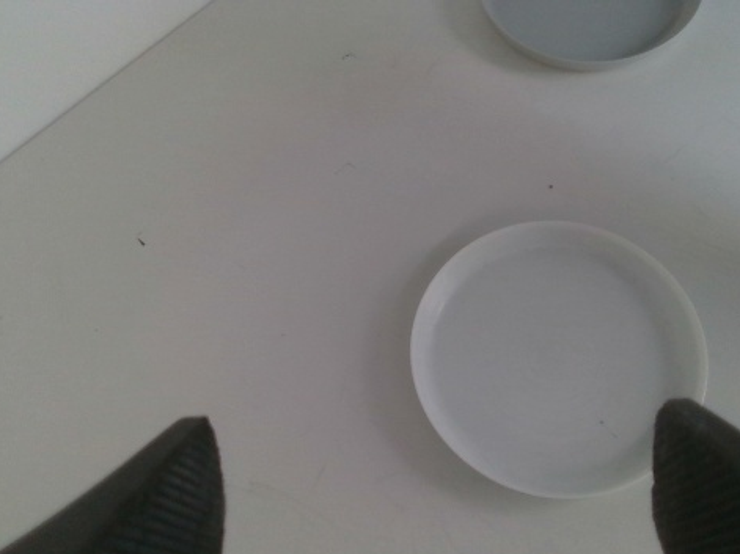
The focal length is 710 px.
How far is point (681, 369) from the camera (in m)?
0.446
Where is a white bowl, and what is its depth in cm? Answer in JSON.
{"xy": [560, 353], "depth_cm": 46.3}
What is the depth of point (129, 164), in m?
0.576
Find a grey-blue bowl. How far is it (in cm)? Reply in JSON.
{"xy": [593, 24], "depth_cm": 60.3}
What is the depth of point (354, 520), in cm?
43.9
